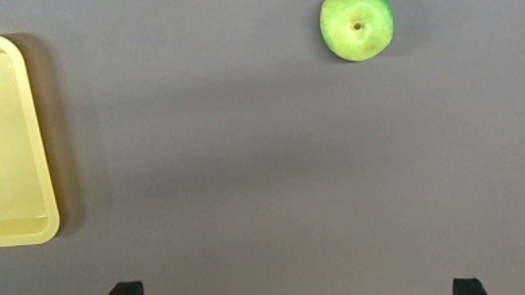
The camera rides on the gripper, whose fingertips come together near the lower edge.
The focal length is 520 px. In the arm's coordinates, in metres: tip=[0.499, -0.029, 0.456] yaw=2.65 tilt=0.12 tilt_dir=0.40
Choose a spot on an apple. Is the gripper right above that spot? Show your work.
Apple: at (355, 16)
Going straight down, the gripper lands at: (349, 71)
Offset right in the image: about 0.009 m
Offset up in the image: about 0.066 m
Image right, in the arm's axes = (cos(yaw), sin(yaw)) = (cos(2.65), sin(2.65)) = (-0.882, 0.472)
Image up, in the arm's axes = (-sin(yaw), cos(yaw)) = (-0.472, -0.882)
Move = offset right * image right + offset up * image up = 0.009 * (-0.882, 0.472) + 0.066 * (-0.472, -0.882) = (-0.039, -0.054) m
Target = tip + move = (0.499, -0.029) + (-0.039, -0.054) = (0.460, -0.083) m
Distance to move = sqrt((-0.039)^2 + (-0.054)^2) = 0.067 m
Lined up (within 0.02 m)? 0.067 >= 0.02, so no
